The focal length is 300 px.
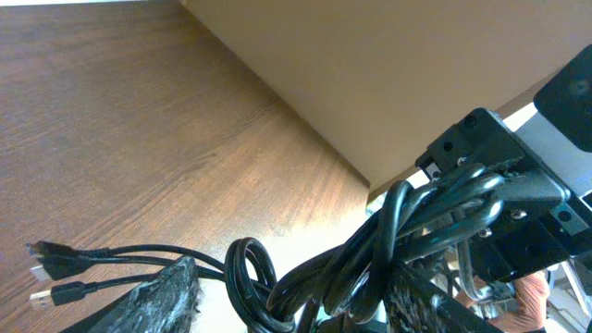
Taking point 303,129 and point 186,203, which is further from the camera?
point 303,129

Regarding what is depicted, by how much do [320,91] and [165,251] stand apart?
0.613m

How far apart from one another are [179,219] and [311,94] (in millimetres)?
551

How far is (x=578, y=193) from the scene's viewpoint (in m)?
0.167

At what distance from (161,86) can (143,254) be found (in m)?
0.366

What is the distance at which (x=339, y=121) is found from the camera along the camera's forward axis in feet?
2.932

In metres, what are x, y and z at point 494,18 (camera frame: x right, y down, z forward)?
(0.439, -0.329, 0.659)

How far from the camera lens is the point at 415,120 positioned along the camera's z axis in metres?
0.818

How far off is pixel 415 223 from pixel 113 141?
51.8cm

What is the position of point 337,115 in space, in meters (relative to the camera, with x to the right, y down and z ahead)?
(0.119, -0.153, 0.887)

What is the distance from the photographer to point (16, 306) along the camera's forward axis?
31.2cm

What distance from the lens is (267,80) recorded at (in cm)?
90.5

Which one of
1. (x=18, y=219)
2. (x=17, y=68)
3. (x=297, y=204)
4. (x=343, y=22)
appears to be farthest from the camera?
(x=343, y=22)

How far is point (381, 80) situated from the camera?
0.801 meters

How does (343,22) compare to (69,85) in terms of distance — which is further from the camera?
(343,22)

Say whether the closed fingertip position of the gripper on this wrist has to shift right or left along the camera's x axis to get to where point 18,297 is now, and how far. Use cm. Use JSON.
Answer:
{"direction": "left", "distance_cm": 29.5}

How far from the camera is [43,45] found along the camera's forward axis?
20.01 inches

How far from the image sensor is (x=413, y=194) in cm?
10.3

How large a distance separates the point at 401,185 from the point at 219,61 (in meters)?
0.815

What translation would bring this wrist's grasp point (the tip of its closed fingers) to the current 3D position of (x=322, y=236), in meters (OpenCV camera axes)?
(0.058, 0.120, 0.573)

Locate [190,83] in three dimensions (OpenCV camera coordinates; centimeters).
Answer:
(-24.5, -19.2, 69.0)

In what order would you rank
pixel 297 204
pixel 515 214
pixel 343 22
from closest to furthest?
pixel 515 214
pixel 297 204
pixel 343 22

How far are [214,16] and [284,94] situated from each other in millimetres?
303

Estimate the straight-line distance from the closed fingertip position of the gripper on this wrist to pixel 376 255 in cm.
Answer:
2.7

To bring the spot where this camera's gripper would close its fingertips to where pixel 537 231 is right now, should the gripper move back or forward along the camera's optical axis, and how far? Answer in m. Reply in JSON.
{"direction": "forward", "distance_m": 0.076}

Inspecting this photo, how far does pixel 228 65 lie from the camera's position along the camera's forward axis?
833 millimetres

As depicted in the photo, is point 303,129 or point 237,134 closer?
point 237,134
